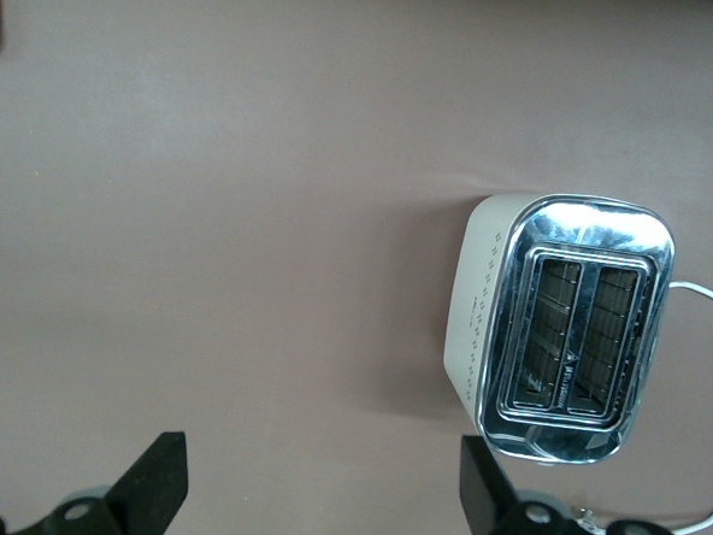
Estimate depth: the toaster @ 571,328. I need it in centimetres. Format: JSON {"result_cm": 42}
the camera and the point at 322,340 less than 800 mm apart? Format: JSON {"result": true}
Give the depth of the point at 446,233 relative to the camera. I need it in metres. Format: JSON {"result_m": 0.58}
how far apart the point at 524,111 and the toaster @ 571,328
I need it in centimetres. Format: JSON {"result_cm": 28}
